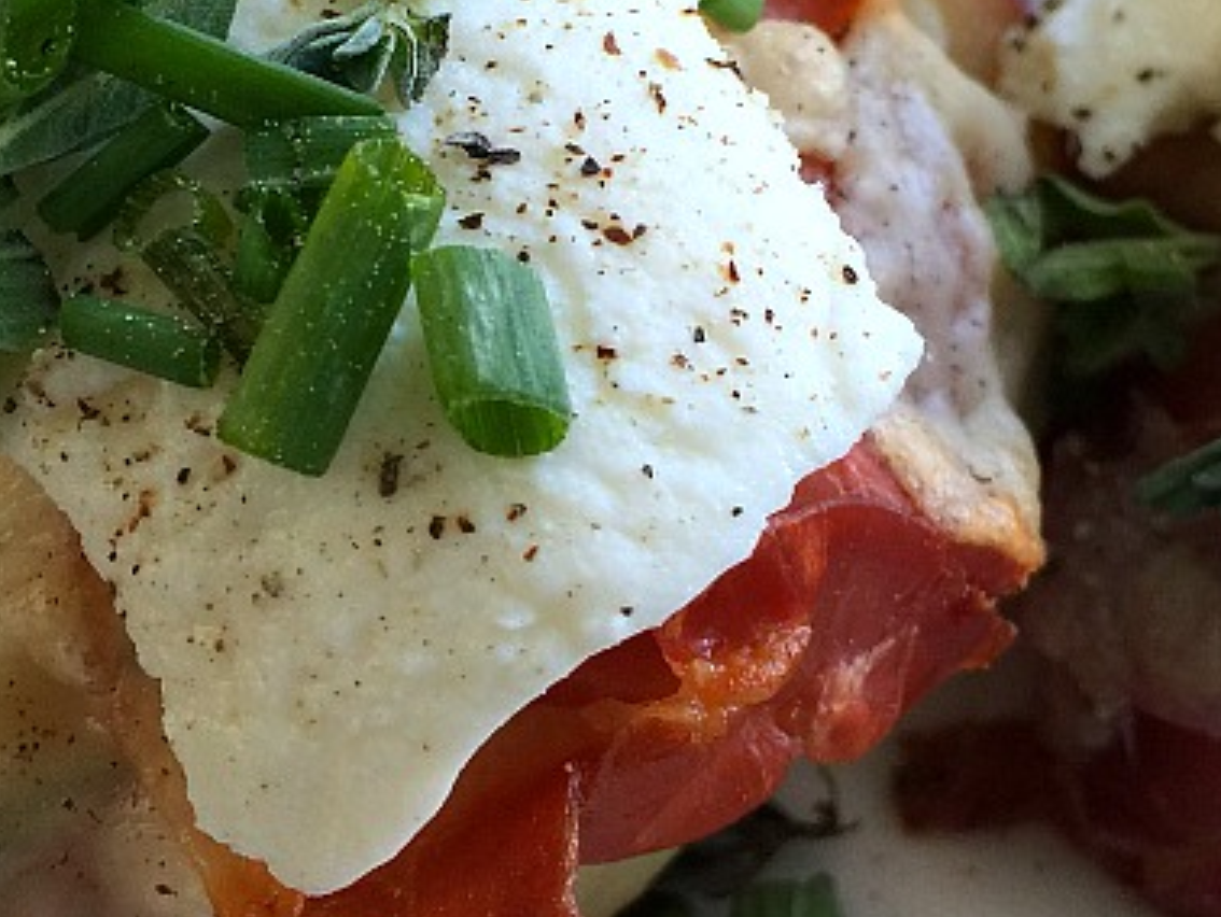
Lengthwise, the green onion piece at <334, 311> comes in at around one centimetre.
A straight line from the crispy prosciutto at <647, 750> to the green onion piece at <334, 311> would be two centimetres long.
